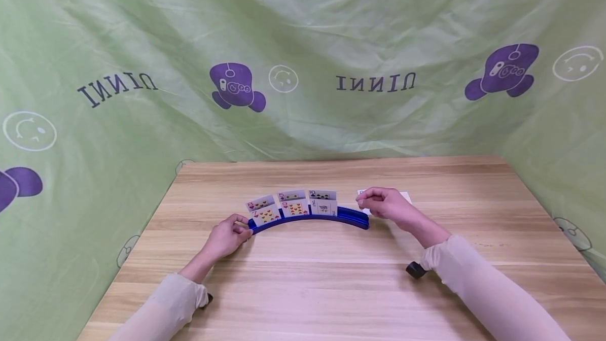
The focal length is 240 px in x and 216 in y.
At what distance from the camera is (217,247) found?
1.547 feet

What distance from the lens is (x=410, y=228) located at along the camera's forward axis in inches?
17.66

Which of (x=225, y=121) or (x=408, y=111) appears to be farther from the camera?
(x=225, y=121)

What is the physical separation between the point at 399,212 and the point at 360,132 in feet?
0.991

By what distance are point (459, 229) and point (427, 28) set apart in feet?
1.575

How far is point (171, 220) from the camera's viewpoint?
2.133ft

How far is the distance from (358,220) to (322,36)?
448 mm

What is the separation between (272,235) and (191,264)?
0.196 m

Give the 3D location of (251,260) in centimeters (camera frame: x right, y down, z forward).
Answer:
(-12.0, 23.0, 54.8)

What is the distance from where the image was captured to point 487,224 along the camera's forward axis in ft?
1.797

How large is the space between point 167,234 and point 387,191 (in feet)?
1.838

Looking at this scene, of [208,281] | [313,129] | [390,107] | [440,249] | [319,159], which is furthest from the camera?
[319,159]

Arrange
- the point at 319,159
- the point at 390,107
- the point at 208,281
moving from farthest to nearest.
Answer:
the point at 319,159, the point at 390,107, the point at 208,281

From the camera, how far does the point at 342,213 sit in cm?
57.9

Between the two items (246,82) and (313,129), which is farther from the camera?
(313,129)

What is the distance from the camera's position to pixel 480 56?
50.2 cm

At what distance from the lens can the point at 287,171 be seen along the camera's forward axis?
0.747 metres

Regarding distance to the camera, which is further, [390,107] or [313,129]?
[313,129]

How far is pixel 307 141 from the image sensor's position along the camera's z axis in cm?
68.2

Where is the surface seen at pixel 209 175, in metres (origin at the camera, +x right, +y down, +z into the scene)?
(-0.301, 0.017, 0.762)

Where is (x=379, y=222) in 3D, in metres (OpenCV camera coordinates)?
(0.190, 0.143, 0.586)

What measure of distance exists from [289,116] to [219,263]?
1.438 ft

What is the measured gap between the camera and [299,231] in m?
0.589
